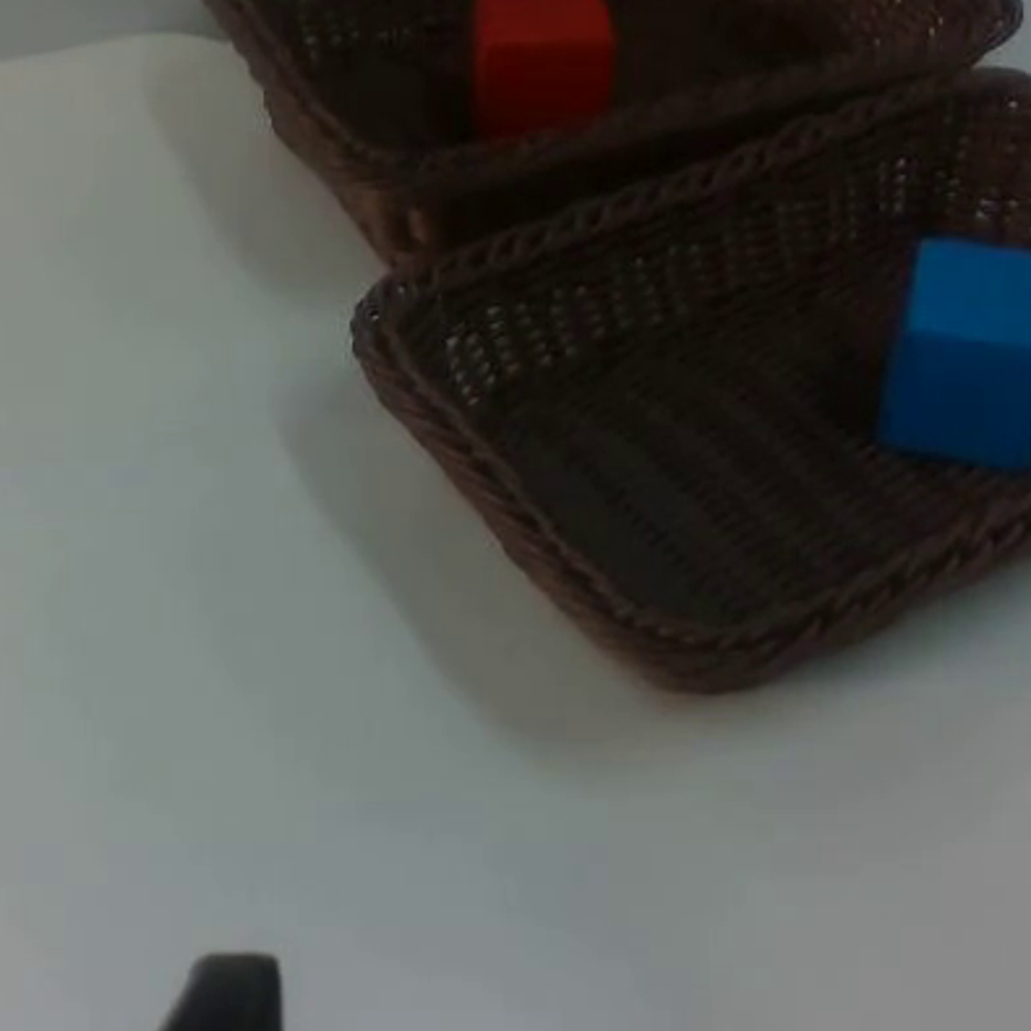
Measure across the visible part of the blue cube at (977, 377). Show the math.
Physical span ≈ 6.8 cm
Edge pixels: (962, 459), (1001, 249)
Span in pixels = √((1001 - 962)² + (459 - 249)²) = 214 px
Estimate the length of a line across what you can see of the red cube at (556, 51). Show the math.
Physical span ≈ 5.2 cm
Edge pixels: (475, 55), (614, 49)
Span in pixels = √((614 - 475)² + (55 - 49)²) = 139 px
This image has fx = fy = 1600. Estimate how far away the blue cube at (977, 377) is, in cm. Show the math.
Distance from the camera = focal length · physical span / span in pixels = 1600 · 6.8 / 214 = 50.8 cm
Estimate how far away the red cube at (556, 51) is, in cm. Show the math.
Distance from the camera = focal length · physical span / span in pixels = 1600 · 5.2 / 139 = 59.9 cm
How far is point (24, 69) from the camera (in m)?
0.735
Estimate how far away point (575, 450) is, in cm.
54.5
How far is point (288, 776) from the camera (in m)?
0.479
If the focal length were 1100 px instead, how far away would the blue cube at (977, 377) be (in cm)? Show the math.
Distance from the camera = focal length · physical span / span in pixels = 1100 · 6.8 / 214 = 35.0 cm
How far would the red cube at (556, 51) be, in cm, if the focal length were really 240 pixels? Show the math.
Distance from the camera = focal length · physical span / span in pixels = 240 · 5.2 / 139 = 9.0 cm
